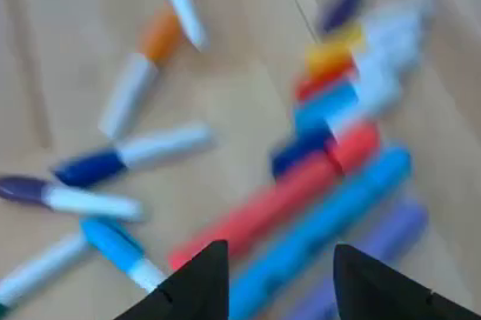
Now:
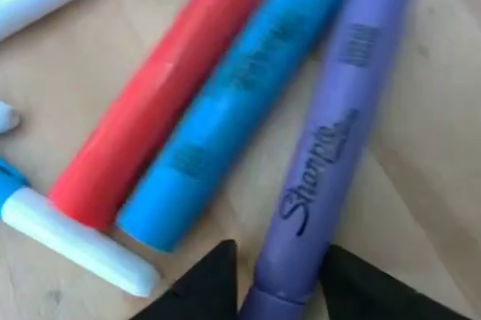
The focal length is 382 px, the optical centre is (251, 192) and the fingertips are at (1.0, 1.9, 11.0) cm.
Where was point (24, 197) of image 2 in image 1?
[143, 263]
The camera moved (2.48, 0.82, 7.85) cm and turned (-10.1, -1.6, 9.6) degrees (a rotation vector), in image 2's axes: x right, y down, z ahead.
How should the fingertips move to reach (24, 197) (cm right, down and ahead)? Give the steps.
In image 1: (143, 263)
Lens distortion: small
Corrected for the turn = (143, 263) rotated by (10.1, 1.6, -9.6) degrees = (164, 210)
Parallax in x = 164 - 24 = 140 px
Pixels from centre = 164 - 251 = -87 px
Depth = (focal length · move right - pixels from centre · move ahead) / parallax = (382 · 2.48 - (-87) · 7.85) / 140 = (947.36 - (-682.95)) / 140 = 1630.31 / 140 = 11.6 cm
Right of the camera = (x - centre x) · depth / focal length = (24 - 251) · 11.6 / 382 = -6.9 cm
Down from the camera = (y - centre y) · depth / focal length = (197 - 192) · 11.6 / 382 = 0.2 cm
Offset = (right, down, depth) - fingertips = (-6.9, 0.2, 11.6) - (1.0, 1.9, 11.0) = (-7.9, -1.7, 0.6) cm
Between the fingers? no
